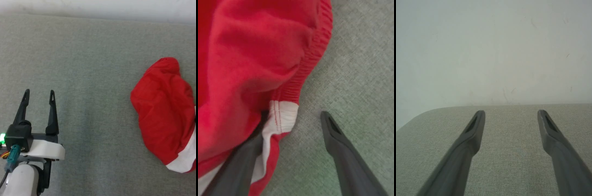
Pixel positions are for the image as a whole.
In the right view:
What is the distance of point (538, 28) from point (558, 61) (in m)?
0.132

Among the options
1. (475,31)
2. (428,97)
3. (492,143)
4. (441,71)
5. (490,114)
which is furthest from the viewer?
(428,97)

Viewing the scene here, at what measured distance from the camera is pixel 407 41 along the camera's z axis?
1.692ft

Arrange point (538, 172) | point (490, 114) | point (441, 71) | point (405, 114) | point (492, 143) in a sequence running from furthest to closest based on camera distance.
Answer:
point (405, 114), point (441, 71), point (490, 114), point (492, 143), point (538, 172)

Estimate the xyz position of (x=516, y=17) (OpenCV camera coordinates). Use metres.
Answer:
(0.067, -0.246, 0.394)

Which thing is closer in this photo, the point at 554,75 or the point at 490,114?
the point at 490,114

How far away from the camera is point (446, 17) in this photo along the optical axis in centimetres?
44.3

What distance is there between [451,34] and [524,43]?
0.246 m

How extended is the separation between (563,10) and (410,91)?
0.673m

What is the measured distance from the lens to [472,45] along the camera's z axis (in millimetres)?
473

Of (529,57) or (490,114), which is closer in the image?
(490,114)

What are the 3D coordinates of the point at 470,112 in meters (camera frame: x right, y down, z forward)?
(-0.068, 0.043, 0.424)

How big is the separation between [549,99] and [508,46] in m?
0.261

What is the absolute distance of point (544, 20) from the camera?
37.9 cm

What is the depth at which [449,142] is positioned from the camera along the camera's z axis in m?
0.315

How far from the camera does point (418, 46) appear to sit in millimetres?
517

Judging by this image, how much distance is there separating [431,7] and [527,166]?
519 mm

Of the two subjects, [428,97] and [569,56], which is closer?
[569,56]

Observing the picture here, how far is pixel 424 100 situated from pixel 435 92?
8.1 centimetres

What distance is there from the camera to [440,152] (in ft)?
0.965

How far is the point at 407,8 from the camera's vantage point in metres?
0.454

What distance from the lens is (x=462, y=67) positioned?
0.528m

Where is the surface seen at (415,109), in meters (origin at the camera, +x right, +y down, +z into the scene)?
(-0.367, 0.052, 0.694)
